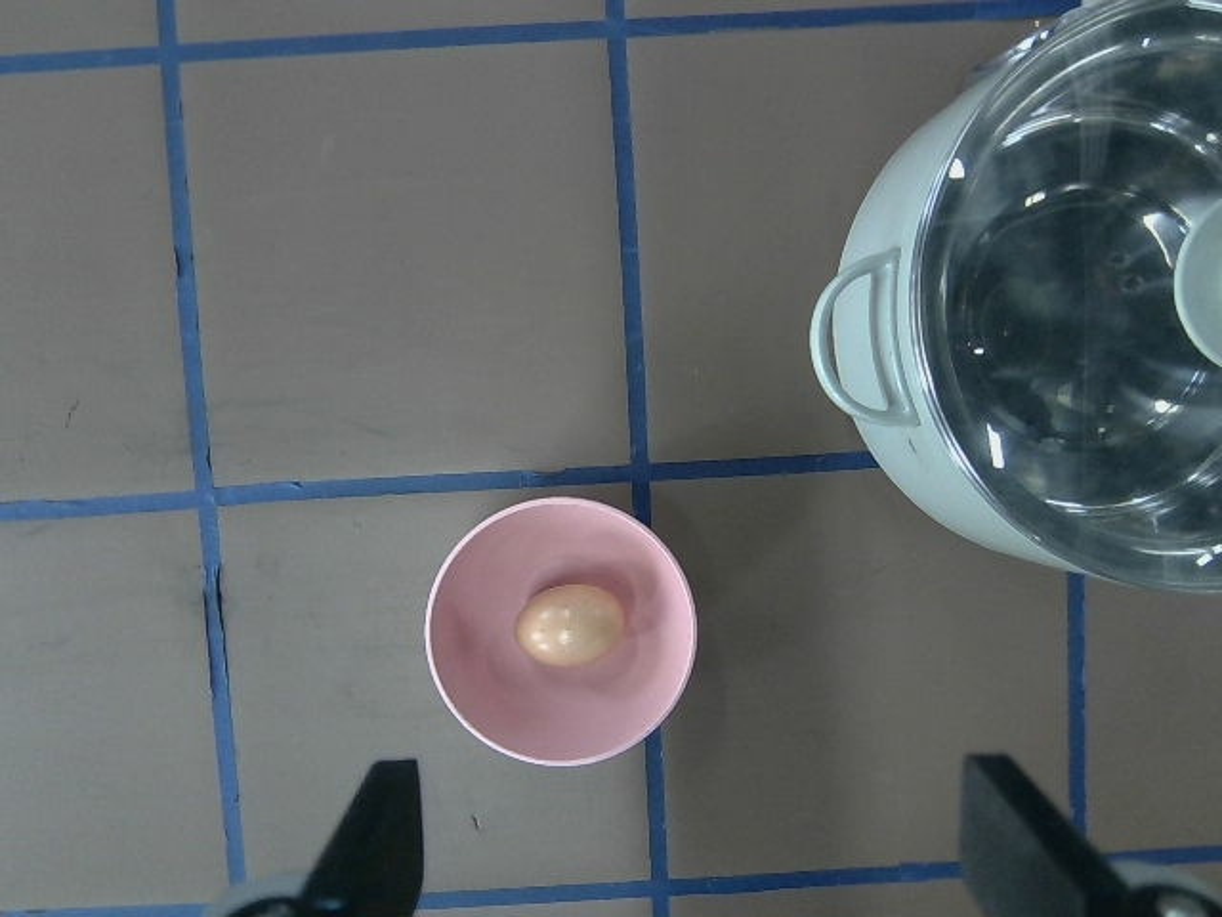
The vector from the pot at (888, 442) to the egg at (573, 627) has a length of 189mm.
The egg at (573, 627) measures 56mm across.
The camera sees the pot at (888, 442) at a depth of 410mm.
